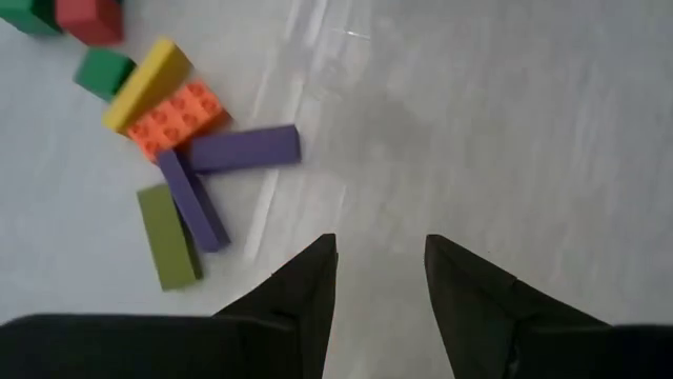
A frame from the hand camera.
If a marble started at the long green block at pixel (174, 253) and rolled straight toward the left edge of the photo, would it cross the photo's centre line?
no
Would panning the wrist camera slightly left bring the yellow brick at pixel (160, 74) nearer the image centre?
yes
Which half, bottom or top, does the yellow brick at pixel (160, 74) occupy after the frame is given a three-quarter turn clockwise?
bottom
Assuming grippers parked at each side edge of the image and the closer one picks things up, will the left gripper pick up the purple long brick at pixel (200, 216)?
yes
